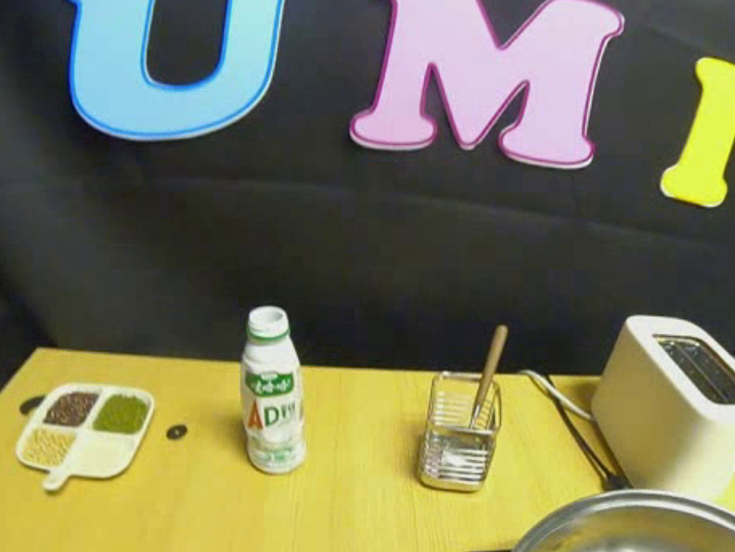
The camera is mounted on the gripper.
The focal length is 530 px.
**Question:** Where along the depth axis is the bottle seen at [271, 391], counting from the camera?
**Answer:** 48.0 cm

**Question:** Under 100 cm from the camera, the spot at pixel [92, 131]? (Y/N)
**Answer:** Y

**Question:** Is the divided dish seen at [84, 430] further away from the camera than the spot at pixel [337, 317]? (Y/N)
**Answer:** N

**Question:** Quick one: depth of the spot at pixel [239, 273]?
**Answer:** 74.3 cm

